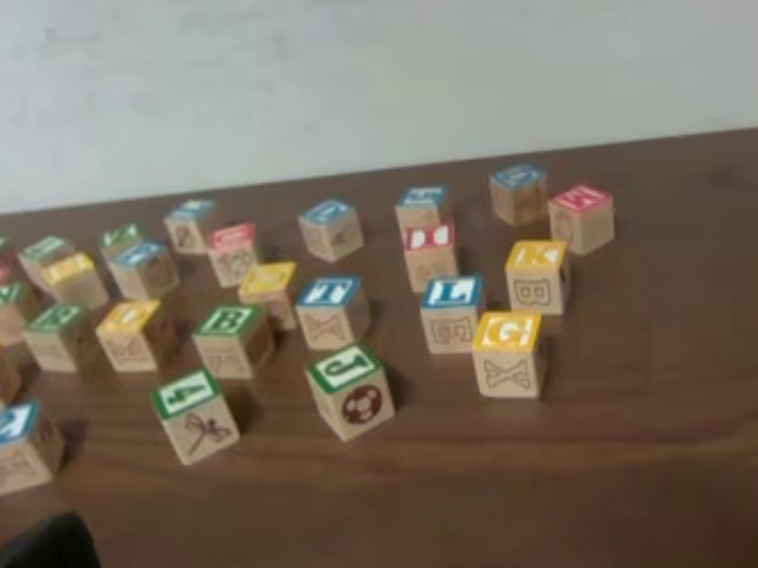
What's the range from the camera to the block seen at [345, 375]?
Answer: 34.7 cm
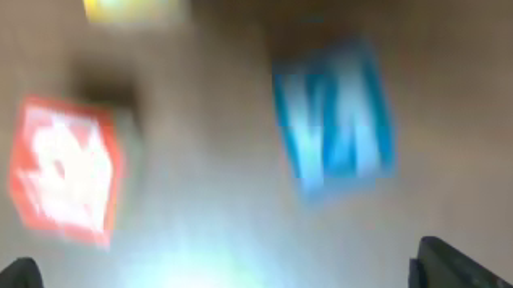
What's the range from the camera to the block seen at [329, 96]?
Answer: 14.9 cm
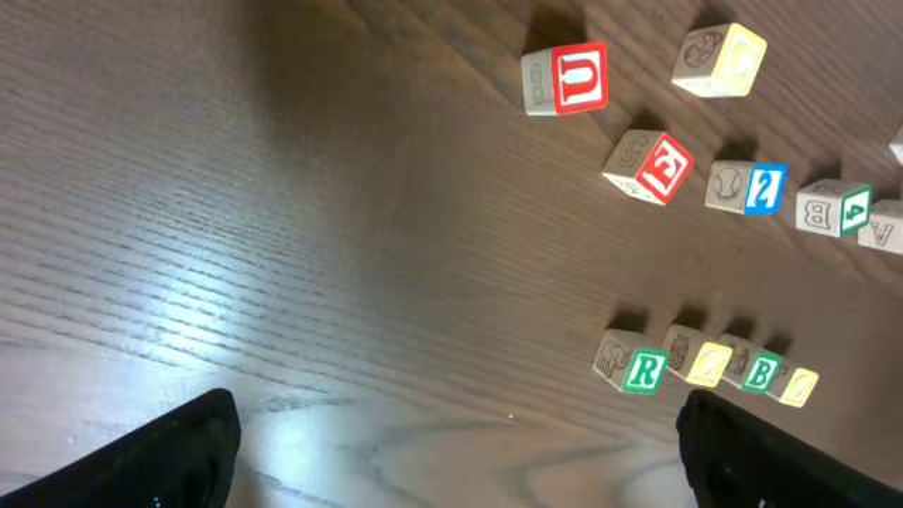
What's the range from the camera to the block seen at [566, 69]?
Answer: 21.4 cm
